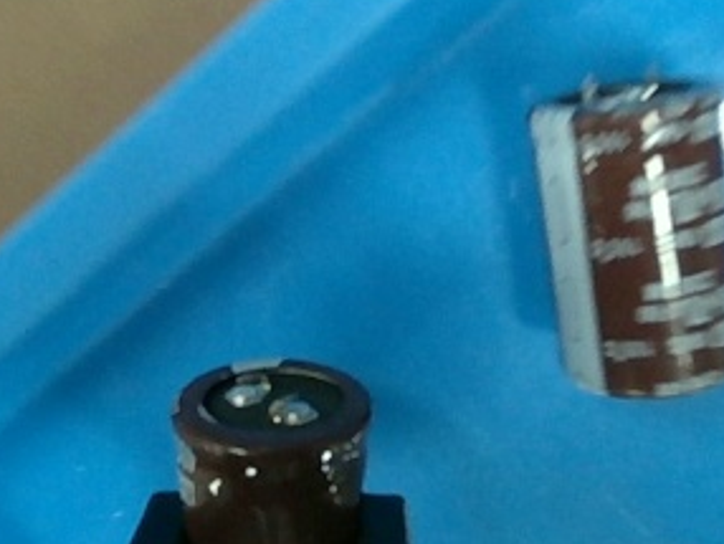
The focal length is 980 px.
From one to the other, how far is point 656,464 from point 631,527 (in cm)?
1.4

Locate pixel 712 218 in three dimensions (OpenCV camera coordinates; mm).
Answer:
(52, -8, 146)

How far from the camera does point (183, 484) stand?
0.149m

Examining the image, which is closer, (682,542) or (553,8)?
(553,8)

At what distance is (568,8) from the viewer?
0.537ft

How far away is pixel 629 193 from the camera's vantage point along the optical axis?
0.144m

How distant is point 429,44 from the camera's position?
0.163 meters

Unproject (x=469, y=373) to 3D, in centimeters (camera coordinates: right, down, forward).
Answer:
(2.0, 1.9, 18.5)

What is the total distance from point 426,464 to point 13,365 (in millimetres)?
79

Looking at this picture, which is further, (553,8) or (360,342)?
(360,342)

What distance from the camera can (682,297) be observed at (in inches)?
5.80

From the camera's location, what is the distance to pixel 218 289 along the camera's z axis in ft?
0.601

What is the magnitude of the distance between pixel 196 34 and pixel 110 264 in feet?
0.151

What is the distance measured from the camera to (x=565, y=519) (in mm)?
192

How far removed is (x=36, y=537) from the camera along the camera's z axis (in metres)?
0.203

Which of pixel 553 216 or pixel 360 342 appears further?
pixel 360 342

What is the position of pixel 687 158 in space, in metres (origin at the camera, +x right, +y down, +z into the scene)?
(0.047, -0.017, 0.142)

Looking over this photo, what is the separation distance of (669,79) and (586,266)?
40 mm

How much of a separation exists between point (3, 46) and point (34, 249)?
0.153 feet

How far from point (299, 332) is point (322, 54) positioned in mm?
61

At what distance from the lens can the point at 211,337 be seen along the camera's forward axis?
186 mm
